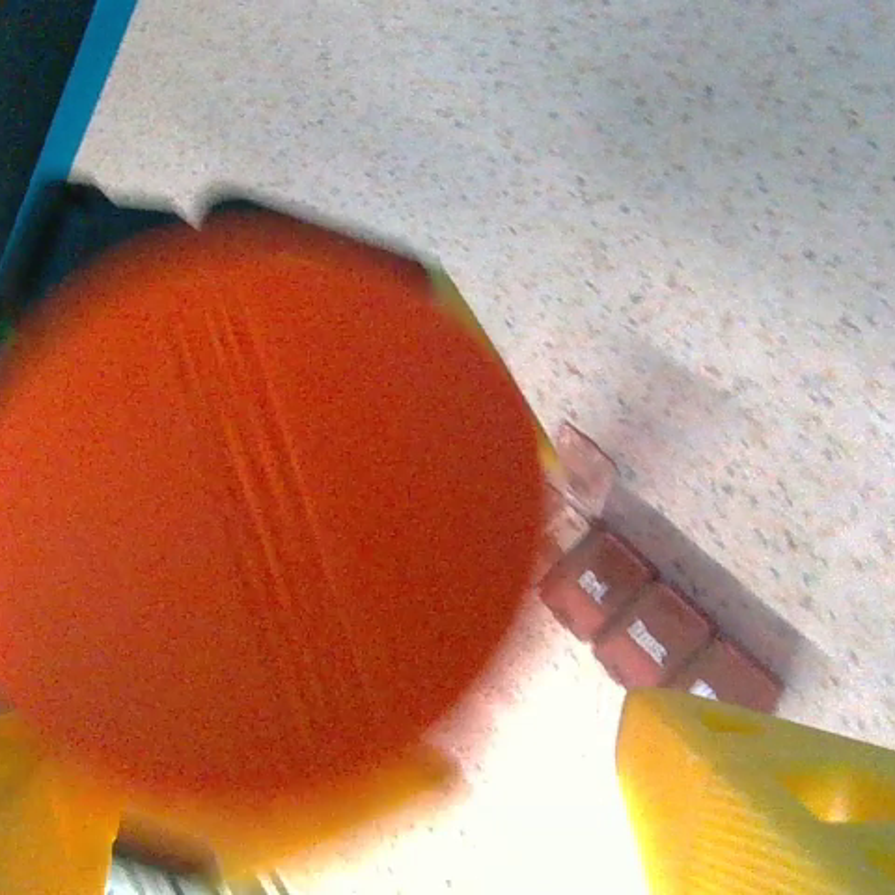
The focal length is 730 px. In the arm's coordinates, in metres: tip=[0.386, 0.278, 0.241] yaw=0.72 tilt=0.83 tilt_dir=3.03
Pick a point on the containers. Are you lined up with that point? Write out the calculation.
Containers: at (657, 625)
Where the gripper would land if lowered straight down: (729, 596)
Gap right in the image ≈ -0.021 m
Gap up in the image ≈ -0.011 m
Image right, in the arm's axes = (cos(yaw), sin(yaw)) = (cos(0.72), sin(0.72)) = (0.752, 0.659)
Image up, in the arm's axes = (-sin(yaw), cos(yaw)) = (-0.659, 0.752)
Move = gap right × image right + gap up × image up = -0.021 × (0.752, 0.659) + (-0.011) × (-0.659, 0.752) = (-0.009, -0.022) m
Target = tip + move = (0.386, 0.278) + (-0.009, -0.022) = (0.377, 0.256) m
Distance to move = √((-0.009)² + (-0.022)²) = 0.024 m
Lined up (within 0.02 m)? 0.024 ≥ 0.02, so no
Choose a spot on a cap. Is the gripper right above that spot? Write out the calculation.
Cap: at (248, 562)
Where the gripper would land if lowered straight down: (729, 596)
Gap right in the image ≈ 0.012 m (measured in the arm's xy plane; from this camera angle, the point appears left of the landing spot)
Gap up in the image ≈ 0.021 m
Image right, in the arm's axes = (cos(yaw), sin(yaw)) = (cos(0.72), sin(0.72)) = (0.752, 0.659)
Image up, in the arm's axes = (-sin(yaw), cos(yaw)) = (-0.659, 0.752)
Move = gap right × image right + gap up × image up = 0.012 × (0.752, 0.659) + 0.021 × (-0.659, 0.752) = (-0.005, 0.024) m
Target = tip + move = (0.386, 0.278) + (-0.005, 0.024) = (0.381, 0.302) m
Distance to move = √((-0.005)² + 0.024²) = 0.025 m
Lined up (within 0.02 m)? 0.025 ≥ 0.02, so no
